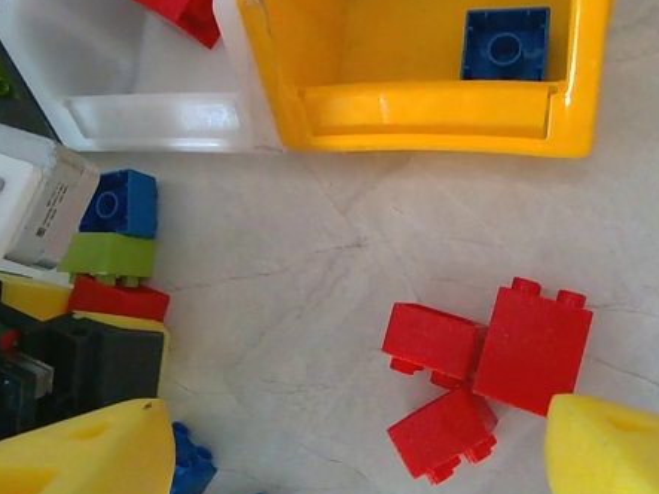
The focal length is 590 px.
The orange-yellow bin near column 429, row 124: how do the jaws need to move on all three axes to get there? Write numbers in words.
Right: one inch, then up: zero inches, then forward: six inches.
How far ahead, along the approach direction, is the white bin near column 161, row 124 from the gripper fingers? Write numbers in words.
Seven inches.
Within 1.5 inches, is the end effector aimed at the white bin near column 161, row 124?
No.
